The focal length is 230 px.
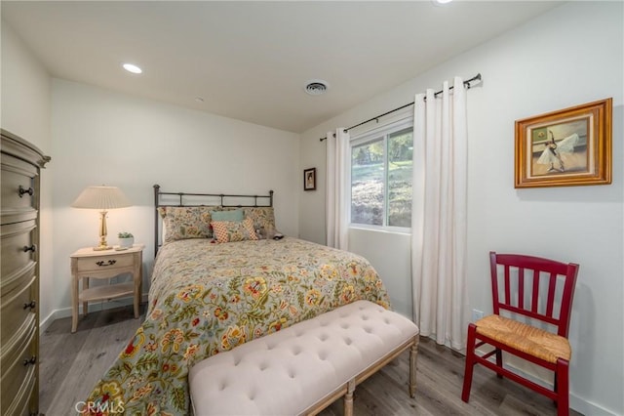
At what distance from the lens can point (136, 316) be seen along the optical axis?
248 centimetres

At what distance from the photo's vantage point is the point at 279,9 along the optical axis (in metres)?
1.57

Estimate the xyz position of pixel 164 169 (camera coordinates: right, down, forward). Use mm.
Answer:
(-1935, -505, 3037)

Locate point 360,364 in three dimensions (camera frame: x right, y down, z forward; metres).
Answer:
(0.25, 0.81, 1.20)

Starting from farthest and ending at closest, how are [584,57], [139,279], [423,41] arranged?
[139,279] → [423,41] → [584,57]

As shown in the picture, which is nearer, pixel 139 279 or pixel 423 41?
pixel 423 41

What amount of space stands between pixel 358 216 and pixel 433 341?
63.3 inches

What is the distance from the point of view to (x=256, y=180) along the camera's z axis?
379cm

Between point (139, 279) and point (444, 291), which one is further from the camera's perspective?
point (139, 279)

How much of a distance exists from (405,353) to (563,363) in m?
1.08

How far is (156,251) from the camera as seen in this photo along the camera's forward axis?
2.94m

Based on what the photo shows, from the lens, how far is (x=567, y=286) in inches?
53.6

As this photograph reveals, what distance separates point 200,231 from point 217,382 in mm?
2201

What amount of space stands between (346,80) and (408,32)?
77 cm

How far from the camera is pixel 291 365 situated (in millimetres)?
1092

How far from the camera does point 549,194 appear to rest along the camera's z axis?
158 cm

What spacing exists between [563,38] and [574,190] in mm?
1008

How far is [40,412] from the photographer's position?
134 centimetres

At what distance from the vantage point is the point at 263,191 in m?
3.86

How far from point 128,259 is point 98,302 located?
0.79 metres

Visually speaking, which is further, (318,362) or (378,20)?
(378,20)

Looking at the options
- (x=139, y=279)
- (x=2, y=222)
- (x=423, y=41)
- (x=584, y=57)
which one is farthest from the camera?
(x=139, y=279)

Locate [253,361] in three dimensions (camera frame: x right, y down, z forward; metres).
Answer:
(-0.28, 0.74, 1.11)
